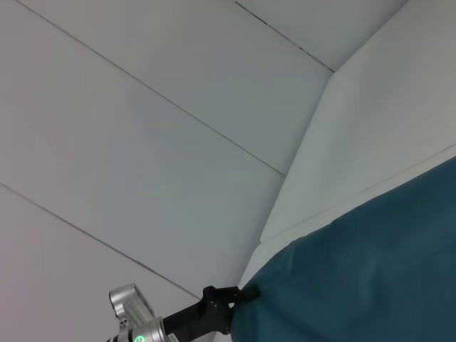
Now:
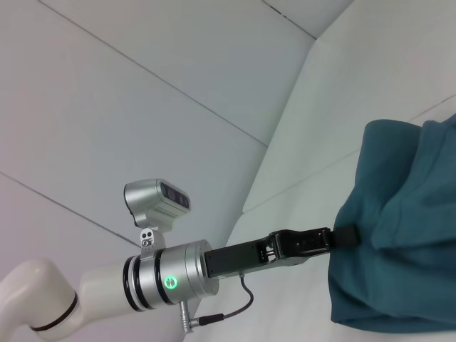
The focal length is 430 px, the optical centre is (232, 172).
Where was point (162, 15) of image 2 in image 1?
[185, 48]
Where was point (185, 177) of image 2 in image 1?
[203, 205]
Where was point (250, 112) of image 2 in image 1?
[268, 142]
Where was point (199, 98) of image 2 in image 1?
[218, 128]
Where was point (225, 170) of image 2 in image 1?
[243, 199]
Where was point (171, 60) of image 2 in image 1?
[192, 91]
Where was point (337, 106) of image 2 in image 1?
[355, 139]
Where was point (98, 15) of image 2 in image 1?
[124, 48]
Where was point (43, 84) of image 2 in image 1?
[70, 113]
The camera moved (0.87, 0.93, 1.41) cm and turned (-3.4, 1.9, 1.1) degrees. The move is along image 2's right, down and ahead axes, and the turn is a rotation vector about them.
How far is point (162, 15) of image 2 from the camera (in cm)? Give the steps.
In image 1: (185, 48)
Lens distortion: small
With the camera's turn undone = (185, 48) rotated by (3.4, -1.9, -1.1) degrees = (167, 20)
Disparity in x = 167 - 162 = 5 px, too small to triangulate
Estimated depth ≈ 111.3 cm
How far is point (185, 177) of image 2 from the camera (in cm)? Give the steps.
In image 1: (203, 205)
Lens distortion: small
With the camera's turn undone = (203, 205) rotated by (3.4, -1.9, -1.1) degrees = (189, 180)
Disparity in x = 189 - 185 = 4 px, too small to triangulate
Estimated depth ≈ 106.6 cm
